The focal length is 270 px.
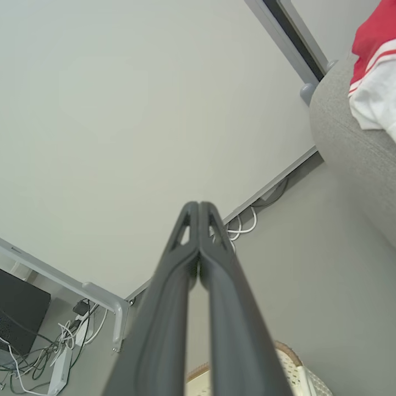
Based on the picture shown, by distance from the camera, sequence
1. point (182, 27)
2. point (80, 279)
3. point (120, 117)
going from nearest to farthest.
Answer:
point (182, 27)
point (120, 117)
point (80, 279)

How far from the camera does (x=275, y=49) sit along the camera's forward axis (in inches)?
24.55

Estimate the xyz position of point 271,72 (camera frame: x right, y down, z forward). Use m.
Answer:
(0.178, -0.306, 0.650)

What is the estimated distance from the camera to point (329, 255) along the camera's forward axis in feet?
2.01

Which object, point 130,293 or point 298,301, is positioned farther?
point 130,293

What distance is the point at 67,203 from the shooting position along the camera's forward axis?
0.80 meters

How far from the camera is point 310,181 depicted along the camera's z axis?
0.81 meters

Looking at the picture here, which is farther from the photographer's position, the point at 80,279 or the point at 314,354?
the point at 80,279

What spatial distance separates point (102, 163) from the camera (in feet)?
2.43

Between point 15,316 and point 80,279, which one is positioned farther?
point 15,316

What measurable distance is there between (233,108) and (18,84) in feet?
1.70

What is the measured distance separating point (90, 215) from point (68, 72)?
40.6 centimetres

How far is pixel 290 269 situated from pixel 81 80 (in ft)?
2.23

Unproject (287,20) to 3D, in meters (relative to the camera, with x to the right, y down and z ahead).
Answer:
(0.202, -0.404, 0.598)

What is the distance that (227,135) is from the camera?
2.374 feet

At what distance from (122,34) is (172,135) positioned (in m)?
0.26

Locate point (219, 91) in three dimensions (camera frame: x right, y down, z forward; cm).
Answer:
(5.1, -26.4, 66.4)

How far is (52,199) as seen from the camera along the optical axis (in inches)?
31.04

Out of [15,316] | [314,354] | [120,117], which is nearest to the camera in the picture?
[314,354]

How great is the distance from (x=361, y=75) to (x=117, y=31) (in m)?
0.51

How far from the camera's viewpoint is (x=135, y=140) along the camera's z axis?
2.344ft

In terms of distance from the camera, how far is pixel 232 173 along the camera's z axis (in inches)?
30.87

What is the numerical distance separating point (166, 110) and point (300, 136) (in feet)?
1.22
